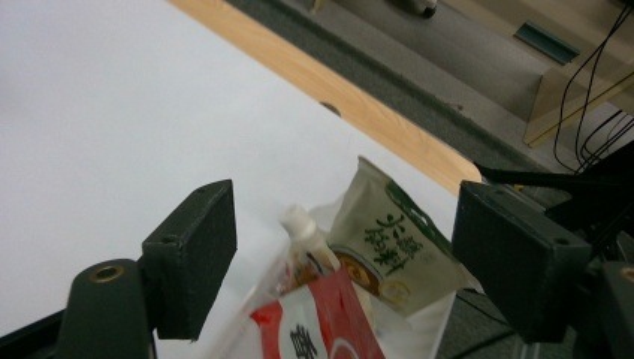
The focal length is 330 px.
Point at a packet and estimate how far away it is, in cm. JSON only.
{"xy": [391, 247], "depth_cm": 28.7}
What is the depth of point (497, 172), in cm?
126.2
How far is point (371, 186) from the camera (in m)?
0.27
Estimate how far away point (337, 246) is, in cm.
30.7
